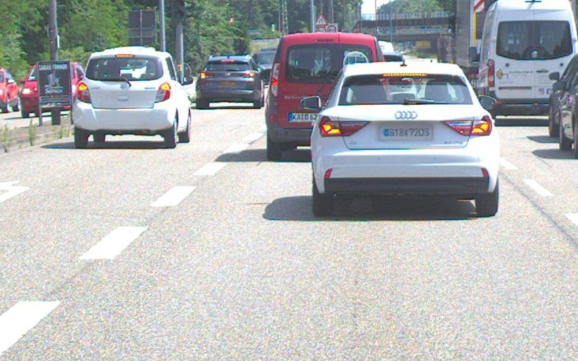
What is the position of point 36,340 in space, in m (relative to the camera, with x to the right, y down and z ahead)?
(-1.35, 0.84, 12.76)

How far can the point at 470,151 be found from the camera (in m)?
21.1

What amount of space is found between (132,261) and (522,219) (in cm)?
512

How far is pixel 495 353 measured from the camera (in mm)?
12180

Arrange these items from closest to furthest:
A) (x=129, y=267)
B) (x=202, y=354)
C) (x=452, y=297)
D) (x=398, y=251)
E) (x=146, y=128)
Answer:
1. (x=202, y=354)
2. (x=452, y=297)
3. (x=129, y=267)
4. (x=398, y=251)
5. (x=146, y=128)

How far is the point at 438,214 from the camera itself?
22.3 metres

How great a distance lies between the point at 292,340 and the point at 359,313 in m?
1.37

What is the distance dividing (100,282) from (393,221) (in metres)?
6.10

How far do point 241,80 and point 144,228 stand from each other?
44.0 m

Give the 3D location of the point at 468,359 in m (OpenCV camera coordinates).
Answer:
(0.90, 0.89, 11.94)

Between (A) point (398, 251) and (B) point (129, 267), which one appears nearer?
(B) point (129, 267)

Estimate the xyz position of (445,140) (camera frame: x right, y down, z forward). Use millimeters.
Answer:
(1384, -353, 21071)

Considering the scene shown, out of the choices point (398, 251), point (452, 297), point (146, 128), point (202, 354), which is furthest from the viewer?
point (146, 128)

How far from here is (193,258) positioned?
689 inches

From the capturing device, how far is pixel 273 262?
17317mm

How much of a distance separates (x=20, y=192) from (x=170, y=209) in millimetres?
3097

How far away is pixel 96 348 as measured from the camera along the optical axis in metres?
12.5

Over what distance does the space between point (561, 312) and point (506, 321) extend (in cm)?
51

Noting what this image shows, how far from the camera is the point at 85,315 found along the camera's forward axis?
1397 centimetres

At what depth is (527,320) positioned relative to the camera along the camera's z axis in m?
13.7

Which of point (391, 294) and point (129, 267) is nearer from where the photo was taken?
point (391, 294)

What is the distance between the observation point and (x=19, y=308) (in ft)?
47.0

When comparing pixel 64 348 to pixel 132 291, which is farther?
pixel 132 291
